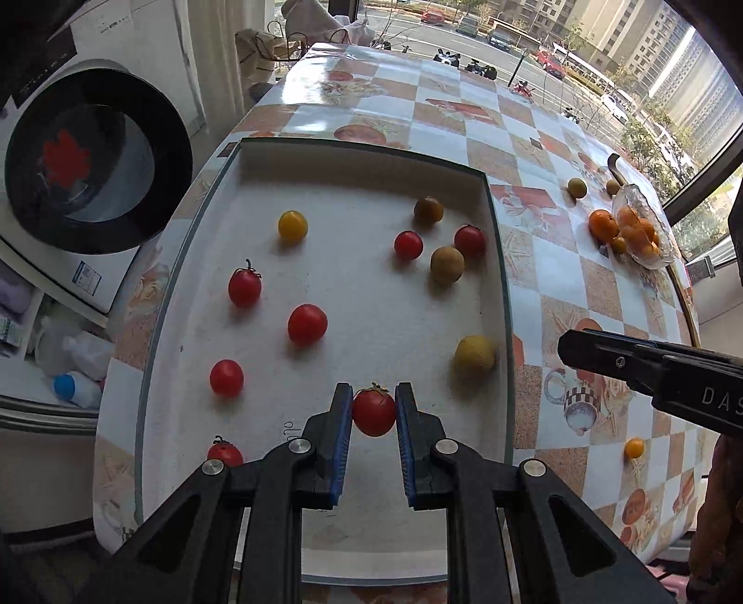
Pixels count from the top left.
### The shallow box @ <492, 259> would end up on which side, left or right, if the picture were turned through 180°?
A. right B. left
B. left

### Is the claim 'the red cherry tomato @ <373, 411> is nearer the camera than the yellow tomato @ <292, 226>' false?
A. no B. yes
A. no

